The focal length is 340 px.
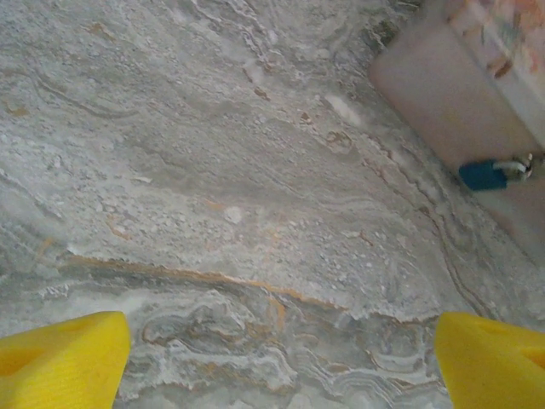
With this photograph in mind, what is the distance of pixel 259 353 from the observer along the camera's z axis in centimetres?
19.0

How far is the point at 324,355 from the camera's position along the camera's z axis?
20.4 centimetres

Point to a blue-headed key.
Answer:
(483, 175)

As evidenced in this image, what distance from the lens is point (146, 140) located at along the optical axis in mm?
186

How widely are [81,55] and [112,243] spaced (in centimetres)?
10.4

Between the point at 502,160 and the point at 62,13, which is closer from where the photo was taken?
the point at 62,13

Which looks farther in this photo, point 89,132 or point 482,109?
point 482,109

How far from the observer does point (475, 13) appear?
0.583ft

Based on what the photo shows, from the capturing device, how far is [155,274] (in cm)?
17.6

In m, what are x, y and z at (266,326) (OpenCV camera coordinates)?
(-0.006, 0.071, 0.194)

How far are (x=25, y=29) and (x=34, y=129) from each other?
0.054 m

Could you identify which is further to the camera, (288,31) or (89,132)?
(288,31)

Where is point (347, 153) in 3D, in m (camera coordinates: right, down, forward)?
(0.050, -0.036, 0.237)

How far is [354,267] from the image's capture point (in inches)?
8.80

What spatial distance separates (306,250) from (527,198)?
17.4 centimetres

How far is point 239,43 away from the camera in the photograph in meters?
0.219

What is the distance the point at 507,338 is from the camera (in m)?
0.073

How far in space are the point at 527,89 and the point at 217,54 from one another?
0.605 ft
